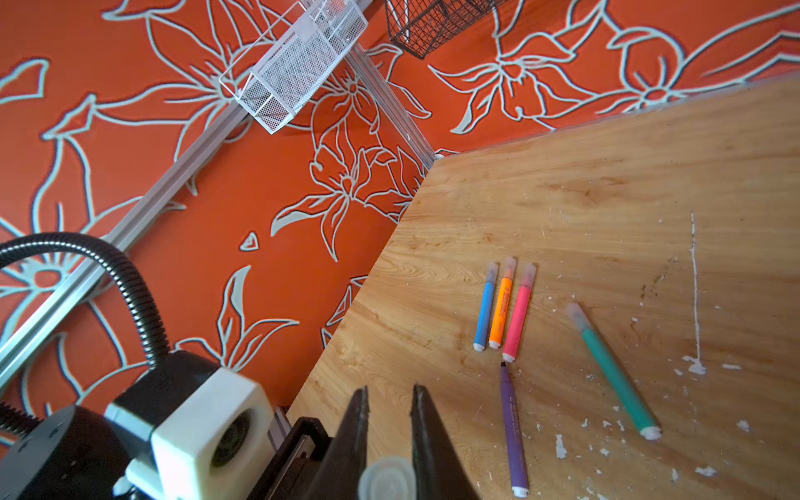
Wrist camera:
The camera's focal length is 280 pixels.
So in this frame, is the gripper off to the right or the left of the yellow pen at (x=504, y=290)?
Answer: left
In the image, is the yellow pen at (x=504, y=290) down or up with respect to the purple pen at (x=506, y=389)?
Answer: up
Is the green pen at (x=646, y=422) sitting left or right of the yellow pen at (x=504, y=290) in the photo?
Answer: right
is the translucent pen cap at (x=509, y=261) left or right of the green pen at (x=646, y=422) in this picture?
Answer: left
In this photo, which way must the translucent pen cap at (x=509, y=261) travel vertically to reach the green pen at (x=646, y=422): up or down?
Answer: down
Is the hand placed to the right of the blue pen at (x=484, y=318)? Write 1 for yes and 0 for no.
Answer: 0
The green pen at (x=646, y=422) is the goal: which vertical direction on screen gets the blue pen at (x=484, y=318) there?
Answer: down
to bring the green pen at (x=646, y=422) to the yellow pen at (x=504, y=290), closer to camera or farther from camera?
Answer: farther
